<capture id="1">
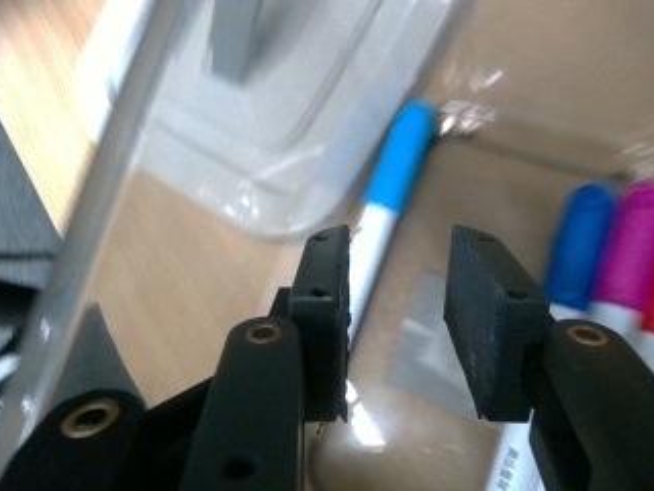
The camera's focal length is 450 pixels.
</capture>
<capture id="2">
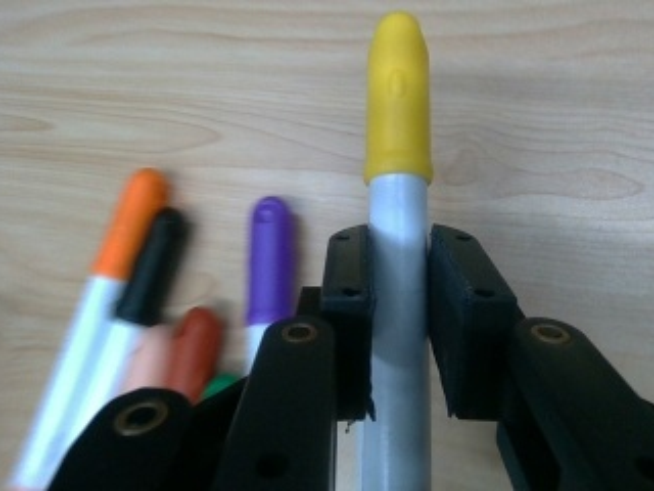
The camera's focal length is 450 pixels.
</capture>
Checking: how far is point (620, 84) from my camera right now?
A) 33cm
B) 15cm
B) 15cm
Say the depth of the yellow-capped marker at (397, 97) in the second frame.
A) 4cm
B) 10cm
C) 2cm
B) 10cm
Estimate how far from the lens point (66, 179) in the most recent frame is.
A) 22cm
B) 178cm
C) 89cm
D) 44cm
A) 22cm
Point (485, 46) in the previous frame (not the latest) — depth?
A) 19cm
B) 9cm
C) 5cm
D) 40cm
A) 19cm
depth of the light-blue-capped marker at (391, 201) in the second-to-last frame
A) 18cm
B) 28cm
A) 18cm
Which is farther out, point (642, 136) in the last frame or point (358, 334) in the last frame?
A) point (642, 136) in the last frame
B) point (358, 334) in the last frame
A) point (642, 136) in the last frame
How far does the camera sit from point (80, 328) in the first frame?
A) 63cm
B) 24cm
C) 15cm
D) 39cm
B) 24cm
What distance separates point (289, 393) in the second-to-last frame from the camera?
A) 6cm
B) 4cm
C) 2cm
A) 6cm
